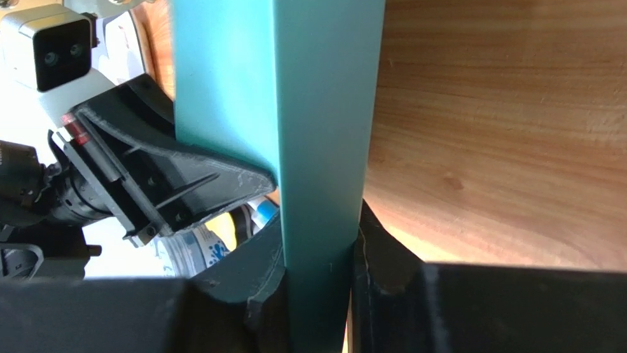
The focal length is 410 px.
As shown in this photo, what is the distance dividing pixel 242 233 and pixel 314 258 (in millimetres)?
244

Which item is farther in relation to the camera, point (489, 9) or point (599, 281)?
point (489, 9)

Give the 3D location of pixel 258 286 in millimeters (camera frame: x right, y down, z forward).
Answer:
(-11, 21, 80)

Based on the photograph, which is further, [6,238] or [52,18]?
[6,238]

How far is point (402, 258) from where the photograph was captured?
0.286 feet

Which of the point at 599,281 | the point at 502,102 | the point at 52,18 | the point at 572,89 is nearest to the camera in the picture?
the point at 599,281

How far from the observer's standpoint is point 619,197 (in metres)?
0.117

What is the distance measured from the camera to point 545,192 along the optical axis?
0.136 metres

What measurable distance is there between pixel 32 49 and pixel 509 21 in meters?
0.247

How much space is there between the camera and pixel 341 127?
7.9 cm

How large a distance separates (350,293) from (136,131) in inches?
7.52

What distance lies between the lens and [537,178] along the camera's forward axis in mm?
136

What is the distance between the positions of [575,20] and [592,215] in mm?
59

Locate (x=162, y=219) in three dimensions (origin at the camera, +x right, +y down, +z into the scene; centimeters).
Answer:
(-9.5, 2.7, 26.2)

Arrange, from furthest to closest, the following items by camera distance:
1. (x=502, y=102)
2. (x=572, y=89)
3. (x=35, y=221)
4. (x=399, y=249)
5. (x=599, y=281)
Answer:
(x=35, y=221), (x=502, y=102), (x=572, y=89), (x=399, y=249), (x=599, y=281)

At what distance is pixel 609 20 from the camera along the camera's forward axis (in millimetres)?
106

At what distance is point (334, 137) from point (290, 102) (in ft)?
0.040

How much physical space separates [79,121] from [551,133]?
0.246m

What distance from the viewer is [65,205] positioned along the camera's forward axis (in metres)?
0.300

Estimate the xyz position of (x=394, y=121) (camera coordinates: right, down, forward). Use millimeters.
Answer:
(37, -25, 187)

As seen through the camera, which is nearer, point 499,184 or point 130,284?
point 130,284

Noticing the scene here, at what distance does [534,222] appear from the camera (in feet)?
0.465

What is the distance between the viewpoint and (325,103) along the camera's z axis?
2.95 inches
